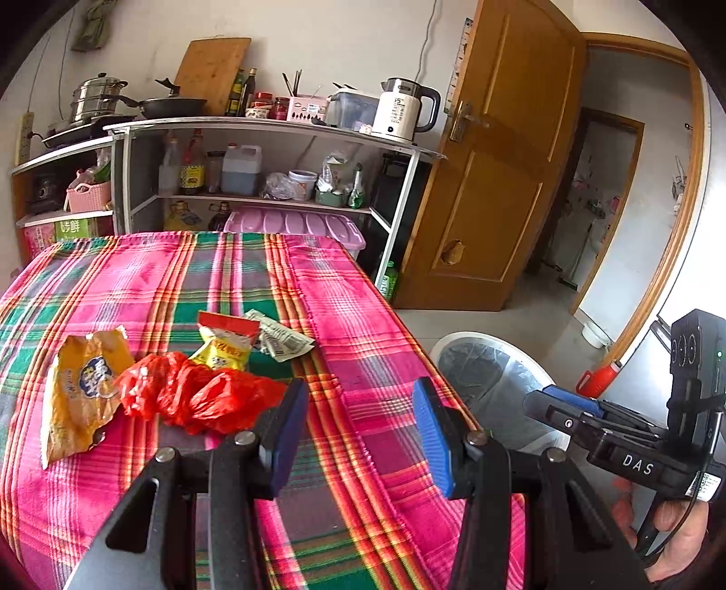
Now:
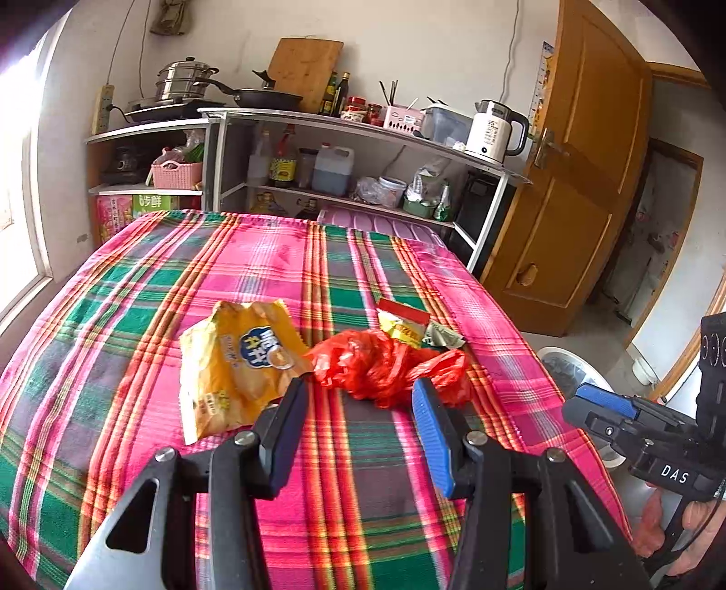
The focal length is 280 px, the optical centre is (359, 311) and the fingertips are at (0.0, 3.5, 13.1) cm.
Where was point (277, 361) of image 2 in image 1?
[103, 390]
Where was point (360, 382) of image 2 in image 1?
[152, 410]
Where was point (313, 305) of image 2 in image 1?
[156, 326]
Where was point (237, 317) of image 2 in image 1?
[80, 350]
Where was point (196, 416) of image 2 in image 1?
[46, 445]
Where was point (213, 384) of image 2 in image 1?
[54, 416]
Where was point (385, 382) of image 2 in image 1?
[171, 410]
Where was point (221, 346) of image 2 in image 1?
[61, 380]
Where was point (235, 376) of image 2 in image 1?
[71, 408]
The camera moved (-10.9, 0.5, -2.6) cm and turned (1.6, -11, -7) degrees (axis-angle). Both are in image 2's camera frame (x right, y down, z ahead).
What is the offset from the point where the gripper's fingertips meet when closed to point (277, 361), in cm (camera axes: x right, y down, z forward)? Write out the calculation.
Match in image 1: (103, 390)
Lens distortion: too large to triangulate
Depth by eye ≈ 19.5 cm
Right of the camera ≈ -6.0 cm
Down from the camera ≈ 3.6 cm
Offset = (right, down, depth) − fingertips = (-6.0, 3.6, 19.5) − (0.0, 3.5, 13.1) = (-6.0, 0.1, 6.4) cm
Between the fingers? no
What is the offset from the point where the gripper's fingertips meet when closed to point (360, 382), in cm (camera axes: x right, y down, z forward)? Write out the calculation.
Match in image 1: (152, 410)
Lens distortion: too large to triangulate
Depth by eye ≈ 17.7 cm
Right of the camera = (x − centre x) × depth ÷ focal length = (360 − 359) × 17.7 ÷ 280 = 0.1 cm
Down from the camera = (y − centre y) × depth ÷ focal length = (382 − 311) × 17.7 ÷ 280 = 4.5 cm
Offset = (right, down, depth) − fingertips = (0.1, 4.5, 17.7) − (0.0, 3.5, 13.1) = (0.1, 1.0, 4.6) cm
Between the fingers? no
